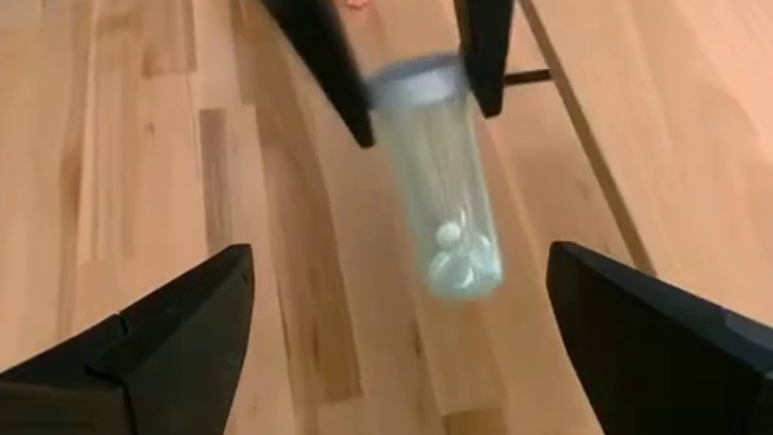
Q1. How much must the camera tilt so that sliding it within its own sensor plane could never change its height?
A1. 24 deg

